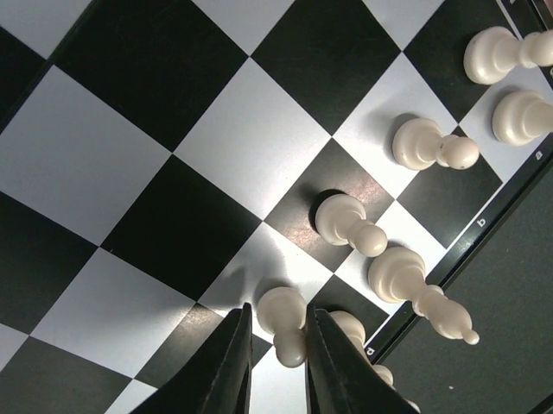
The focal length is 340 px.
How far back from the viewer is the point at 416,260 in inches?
4.36

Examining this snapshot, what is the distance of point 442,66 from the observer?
101mm

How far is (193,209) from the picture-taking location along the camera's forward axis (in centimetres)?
9.2

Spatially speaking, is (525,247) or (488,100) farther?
(525,247)

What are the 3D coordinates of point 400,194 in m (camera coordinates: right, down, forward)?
(0.040, -0.005, 0.110)

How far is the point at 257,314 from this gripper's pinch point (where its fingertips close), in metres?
0.010

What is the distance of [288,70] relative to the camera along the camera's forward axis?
0.290ft

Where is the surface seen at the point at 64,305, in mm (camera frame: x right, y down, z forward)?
(-58, 26, 90)

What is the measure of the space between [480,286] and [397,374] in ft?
0.187

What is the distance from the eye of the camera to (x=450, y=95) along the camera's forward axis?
104mm

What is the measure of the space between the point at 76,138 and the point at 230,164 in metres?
0.037

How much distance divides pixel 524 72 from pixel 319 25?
0.242ft

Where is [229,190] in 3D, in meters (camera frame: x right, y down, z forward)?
(-0.013, -0.005, 0.094)

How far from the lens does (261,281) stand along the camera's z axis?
105mm

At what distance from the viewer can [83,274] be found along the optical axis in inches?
3.51

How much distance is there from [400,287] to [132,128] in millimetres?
90

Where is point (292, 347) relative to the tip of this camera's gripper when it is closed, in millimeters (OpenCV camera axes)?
(3, 3, -7)

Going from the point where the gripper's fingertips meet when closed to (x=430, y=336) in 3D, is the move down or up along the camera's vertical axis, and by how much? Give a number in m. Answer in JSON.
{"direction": "down", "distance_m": 0.027}

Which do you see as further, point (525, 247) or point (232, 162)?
point (525, 247)

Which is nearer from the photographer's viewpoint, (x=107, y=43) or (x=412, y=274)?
(x=107, y=43)

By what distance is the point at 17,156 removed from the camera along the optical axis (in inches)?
3.04

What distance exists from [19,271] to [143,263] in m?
0.030

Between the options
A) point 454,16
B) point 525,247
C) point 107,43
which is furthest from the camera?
point 525,247

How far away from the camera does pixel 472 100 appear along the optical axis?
10.7 centimetres

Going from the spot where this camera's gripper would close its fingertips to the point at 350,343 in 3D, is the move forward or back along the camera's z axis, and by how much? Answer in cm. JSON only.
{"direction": "back", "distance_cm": 2.7}

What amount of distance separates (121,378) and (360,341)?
0.246 feet

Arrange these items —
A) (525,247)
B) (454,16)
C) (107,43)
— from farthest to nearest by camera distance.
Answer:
(525,247)
(454,16)
(107,43)
